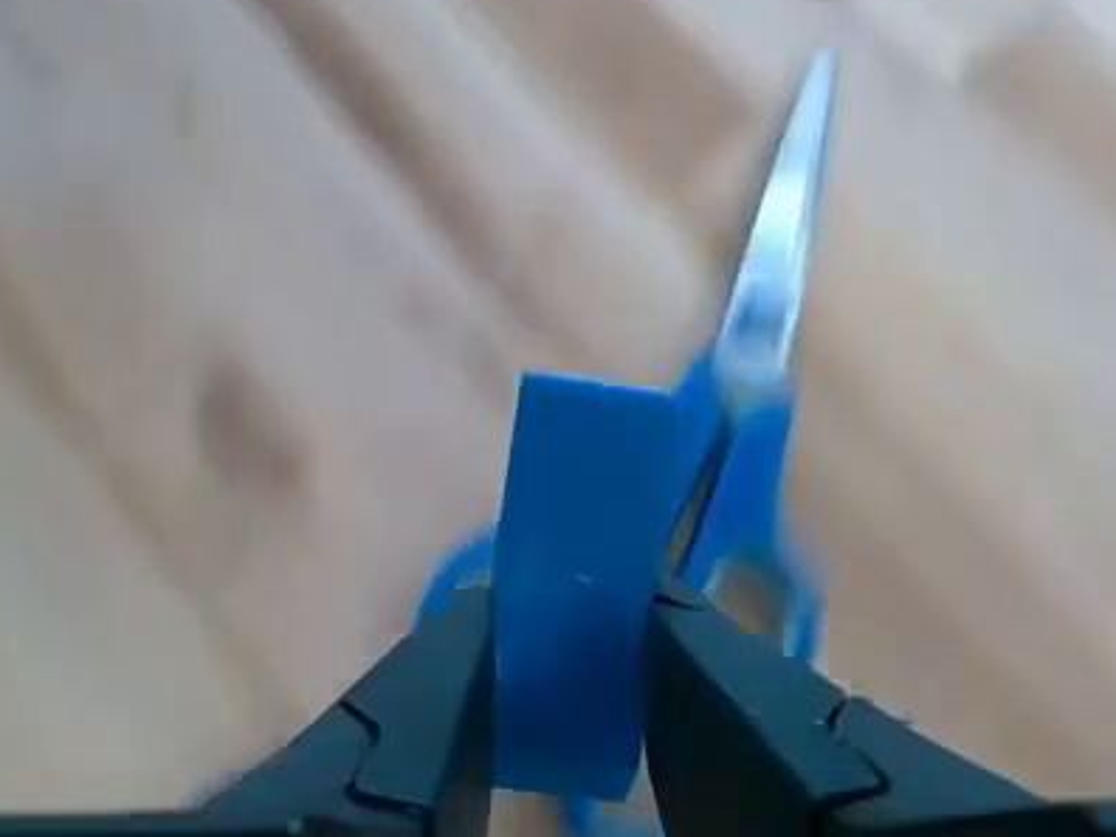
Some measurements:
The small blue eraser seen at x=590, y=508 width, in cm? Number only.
1.7
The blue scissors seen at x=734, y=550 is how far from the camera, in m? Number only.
0.186
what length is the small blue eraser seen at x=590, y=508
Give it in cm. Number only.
4.4
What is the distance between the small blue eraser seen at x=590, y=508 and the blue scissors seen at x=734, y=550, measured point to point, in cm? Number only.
9.6
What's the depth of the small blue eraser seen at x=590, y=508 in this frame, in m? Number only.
0.098
